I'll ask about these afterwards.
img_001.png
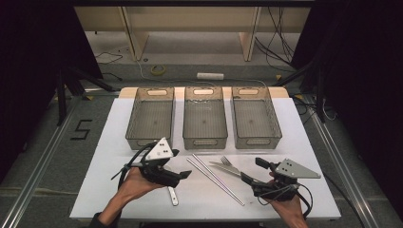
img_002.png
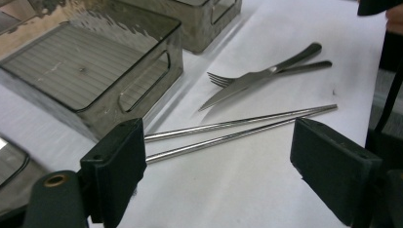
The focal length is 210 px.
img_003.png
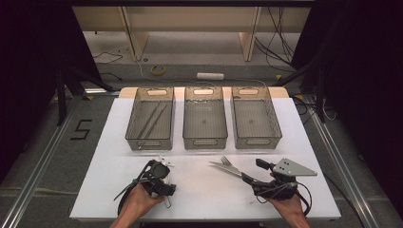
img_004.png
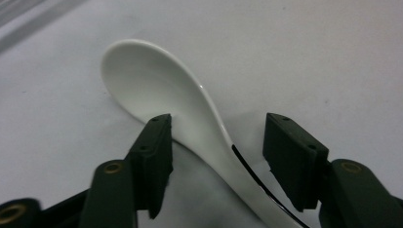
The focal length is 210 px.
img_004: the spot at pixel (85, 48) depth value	11.6 centimeters
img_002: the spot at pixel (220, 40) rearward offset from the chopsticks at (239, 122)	9.4 centimeters
